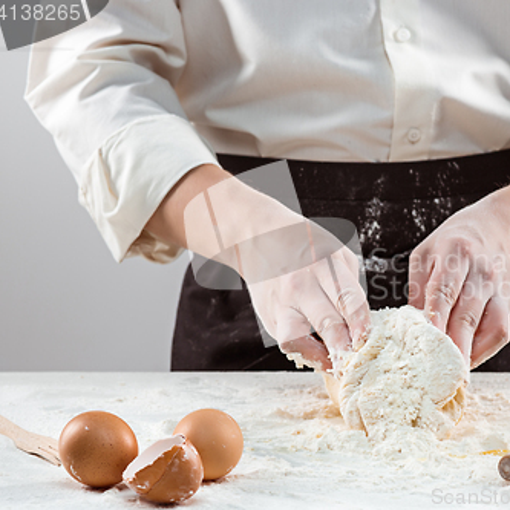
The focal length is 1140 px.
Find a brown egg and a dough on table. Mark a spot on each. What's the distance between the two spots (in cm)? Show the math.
Brown egg: pixel (166, 470), depth ≈ 77.3 cm
Dough on table: pixel (402, 377), depth ≈ 92.2 cm
Gap in the image plane ≈ 17.0 cm
Depth gap = 92.2 - 77.3 = 14.9 cm
Straight-line distance = sqrt(gap in the image plane^2 + depth gap^2) = sqrt(17.0^2 + 14.9^2) = 22.6 cm
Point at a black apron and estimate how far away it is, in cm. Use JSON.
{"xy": [386, 256], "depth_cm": 115.8}
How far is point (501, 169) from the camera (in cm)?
118.0
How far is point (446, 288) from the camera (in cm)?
94.4
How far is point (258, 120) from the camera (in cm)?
114.6
